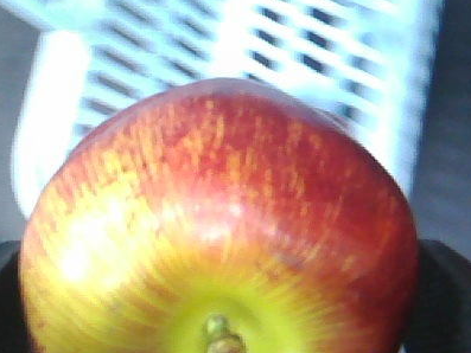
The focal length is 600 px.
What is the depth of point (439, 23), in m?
0.385
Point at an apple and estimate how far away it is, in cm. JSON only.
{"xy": [218, 255], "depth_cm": 9.3}
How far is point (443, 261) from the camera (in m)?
0.108
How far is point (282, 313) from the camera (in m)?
0.096
